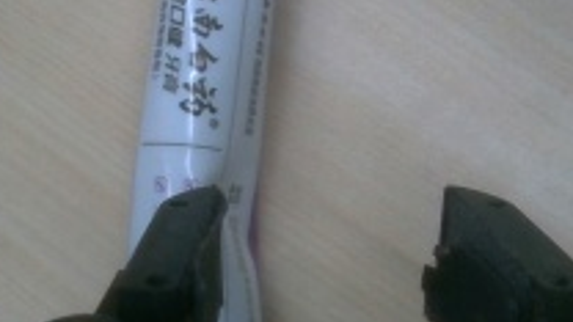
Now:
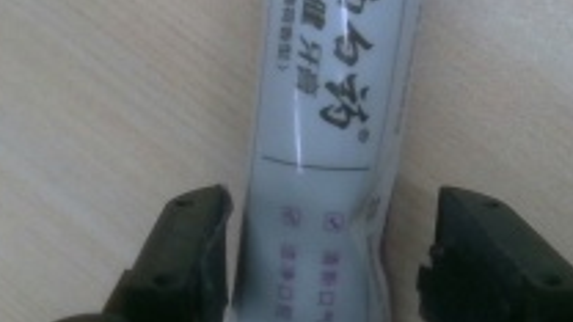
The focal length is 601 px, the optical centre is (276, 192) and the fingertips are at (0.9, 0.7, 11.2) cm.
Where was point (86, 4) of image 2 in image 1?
[37, 71]
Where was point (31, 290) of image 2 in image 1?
out of view
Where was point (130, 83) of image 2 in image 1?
[65, 127]
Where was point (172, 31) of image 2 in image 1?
[99, 87]
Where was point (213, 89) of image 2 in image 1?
[130, 130]
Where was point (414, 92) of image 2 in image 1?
[273, 116]
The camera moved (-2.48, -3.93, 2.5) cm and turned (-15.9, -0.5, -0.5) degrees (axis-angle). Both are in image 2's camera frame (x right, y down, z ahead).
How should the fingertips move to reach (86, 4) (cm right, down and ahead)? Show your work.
Match in image 1: (37, 71)
Lens distortion: small
Corrected for the turn = (37, 71) rotated by (15.9, 0.5, 0.5) degrees = (21, -120)
Shift in y = -120 - 4 = -124 px
Pixels from centre = -120 - 192 = -312 px
Depth = (focal length * move down - pixels from centre * move ahead) / shift = (601 * (-3.93) - (-312) * 2.5) / (-124) = (-2361.93 - (-780)) / (-124) = -1581.93 / (-124) = 12.8 cm
Right of the camera = (x - centre x) * depth / focal length = (86 - 276) * 12.8 / 601 = -4.0 cm
Down from the camera = (y - centre y) * depth / focal length = (4 - 192) * 12.8 / 601 = -4.0 cm
Offset = (right, down, depth) - fingertips = (-4.0, -4.0, 12.8) - (0.9, 0.7, 11.2) = (-4.9, -4.7, 1.6) cm
Between the fingers? no
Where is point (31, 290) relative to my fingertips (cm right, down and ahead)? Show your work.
Match in image 1: out of view, so can't triangulate
Estimated depth ~ 14.1 cm
Right of the camera = (x - centre x) * depth / focal length = (31 - 276) * 14.1 / 601 = -5.7 cm
Down from the camera = (y - centre y) * depth / focal length = (290 - 192) * 14.1 / 601 = 2.3 cm
Offset = (right, down, depth) - fingertips = (-5.7, 2.3, 14.1) - (0.9, 0.7, 11.2) = (-6.6, 1.6, 2.9) cm
Between the fingers? no
